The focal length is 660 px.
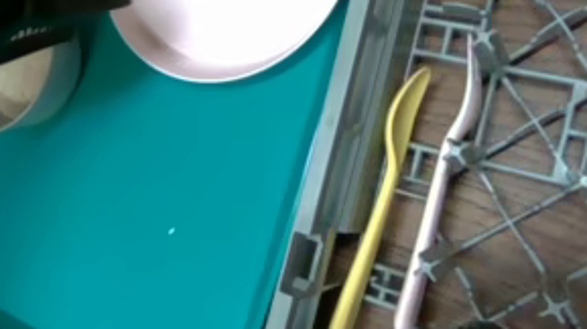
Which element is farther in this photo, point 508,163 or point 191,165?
point 191,165

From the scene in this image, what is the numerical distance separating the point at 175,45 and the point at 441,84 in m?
0.181

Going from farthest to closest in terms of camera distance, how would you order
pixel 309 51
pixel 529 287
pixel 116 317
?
pixel 116 317
pixel 309 51
pixel 529 287

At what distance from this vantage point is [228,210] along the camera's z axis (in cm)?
43.3

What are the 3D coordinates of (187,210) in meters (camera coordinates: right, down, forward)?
(-0.072, 0.030, 0.444)

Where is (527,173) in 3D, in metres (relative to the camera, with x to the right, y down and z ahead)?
(0.121, 0.004, 0.360)

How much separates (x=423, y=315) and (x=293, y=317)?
9.5cm

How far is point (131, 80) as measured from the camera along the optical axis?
46.6 cm

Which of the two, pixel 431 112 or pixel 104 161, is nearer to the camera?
pixel 431 112

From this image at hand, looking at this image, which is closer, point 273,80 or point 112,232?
point 273,80

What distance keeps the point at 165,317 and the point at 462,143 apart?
22.8cm

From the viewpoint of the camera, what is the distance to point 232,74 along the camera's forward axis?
1.383 ft

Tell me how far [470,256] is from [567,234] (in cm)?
5.0

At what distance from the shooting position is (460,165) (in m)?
0.366

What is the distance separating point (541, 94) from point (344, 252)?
0.136 meters

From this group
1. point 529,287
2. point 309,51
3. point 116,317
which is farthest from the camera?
point 116,317

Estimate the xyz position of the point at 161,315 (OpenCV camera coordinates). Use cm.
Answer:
(-9.0, 10.2, 44.7)

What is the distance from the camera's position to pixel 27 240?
1.611 ft

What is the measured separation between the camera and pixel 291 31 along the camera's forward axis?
1.369ft

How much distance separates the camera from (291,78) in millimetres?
423

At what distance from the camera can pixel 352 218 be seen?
0.354 meters

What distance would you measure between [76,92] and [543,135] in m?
0.322

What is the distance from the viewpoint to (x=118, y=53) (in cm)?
47.0
